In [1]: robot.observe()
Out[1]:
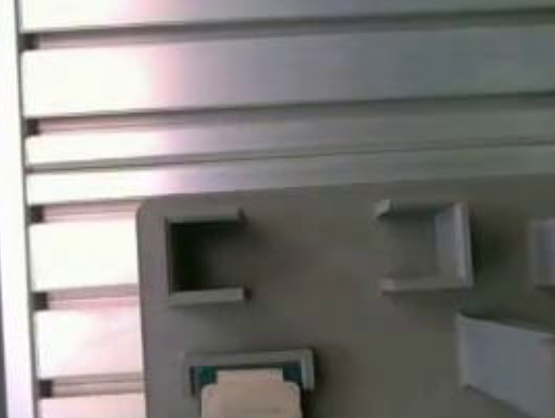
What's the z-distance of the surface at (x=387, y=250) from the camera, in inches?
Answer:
14.7
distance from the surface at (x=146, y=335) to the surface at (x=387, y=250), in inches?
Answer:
4.5
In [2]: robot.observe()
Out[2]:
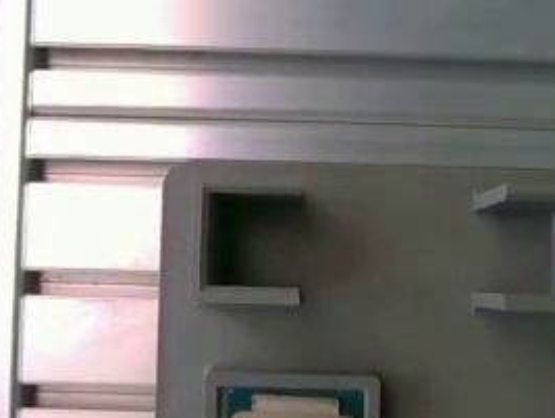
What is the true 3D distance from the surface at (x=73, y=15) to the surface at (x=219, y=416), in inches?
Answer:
5.9
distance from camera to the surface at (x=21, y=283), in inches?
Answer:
11.5
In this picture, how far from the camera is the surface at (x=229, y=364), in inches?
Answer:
11.1
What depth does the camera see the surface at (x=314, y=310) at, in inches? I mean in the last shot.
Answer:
11.1
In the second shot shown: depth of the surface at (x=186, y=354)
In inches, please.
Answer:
11.1
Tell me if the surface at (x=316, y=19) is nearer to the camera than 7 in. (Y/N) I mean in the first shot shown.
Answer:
N.
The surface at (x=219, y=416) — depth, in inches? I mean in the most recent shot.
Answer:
10.6
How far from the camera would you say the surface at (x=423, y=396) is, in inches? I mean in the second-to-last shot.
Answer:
14.5
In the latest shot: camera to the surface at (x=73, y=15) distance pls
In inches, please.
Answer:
11.7
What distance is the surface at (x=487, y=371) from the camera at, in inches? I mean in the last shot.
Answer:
11.1
